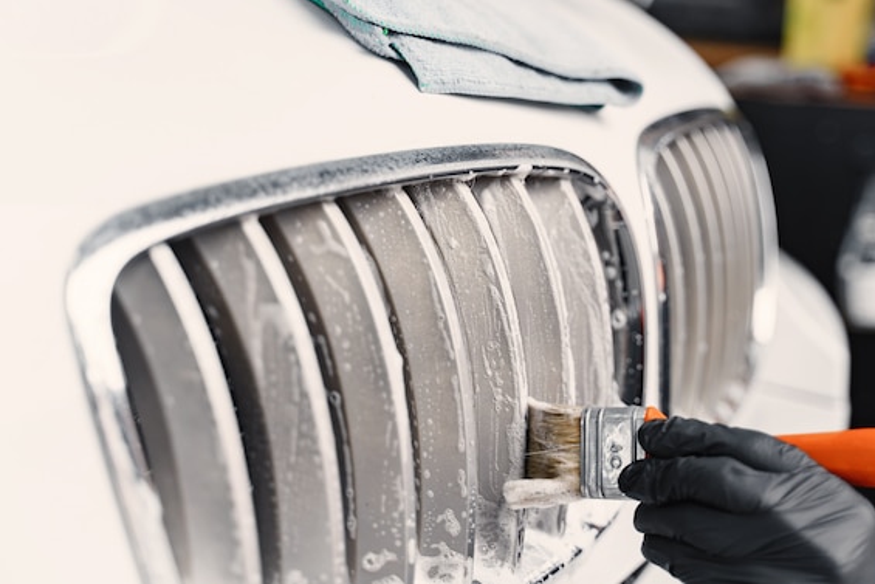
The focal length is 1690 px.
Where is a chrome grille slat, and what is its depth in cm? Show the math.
Pixel: (483, 352)
Edge pixels: (459, 182), (514, 559)
Span in the image = sqrt((514 - 459)**2 + (559 - 182)**2) = 381 px
Real span ~ 20.3 cm
Distance = focal length * real span / span in the image = 1690 * 20.3 / 381 = 90.0 cm
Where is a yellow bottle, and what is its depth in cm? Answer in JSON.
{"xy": [827, 17], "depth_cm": 240.7}
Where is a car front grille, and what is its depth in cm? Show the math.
Pixel: (711, 259)
Edge pixels: (705, 113), (717, 417)
Span in the image = sqrt((717 - 705)**2 + (417 - 113)**2) = 304 px
Real span ~ 21.9 cm
Distance = focal length * real span / span in the image = 1690 * 21.9 / 304 = 121.7 cm
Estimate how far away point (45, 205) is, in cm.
73.6
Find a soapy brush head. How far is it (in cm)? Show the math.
Pixel: (576, 453)
Edge pixels: (504, 493), (658, 411)
Span in the image = sqrt((658 - 504)**2 + (493 - 411)**2) = 174 px
Real span ~ 9.5 cm
Distance = focal length * real span / span in the image = 1690 * 9.5 / 174 = 92.3 cm
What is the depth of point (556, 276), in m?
0.956
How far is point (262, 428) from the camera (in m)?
0.785
